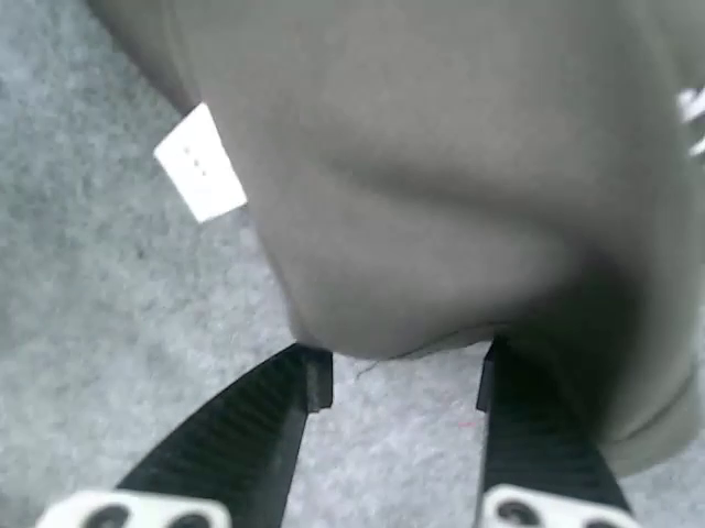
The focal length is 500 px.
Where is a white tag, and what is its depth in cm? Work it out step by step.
Pixel: (192, 154)
Edges: (178, 124), (217, 216)
Size in pixels = √((217 - 178)² + (216 - 124)²) = 100 px
Real size ≈ 2.5 cm
Depth = focal length × real size / size in pixels = 500 × 2.5 / 100 = 12.5 cm
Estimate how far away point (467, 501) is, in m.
0.183
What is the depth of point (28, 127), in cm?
12.5
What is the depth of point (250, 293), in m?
0.145
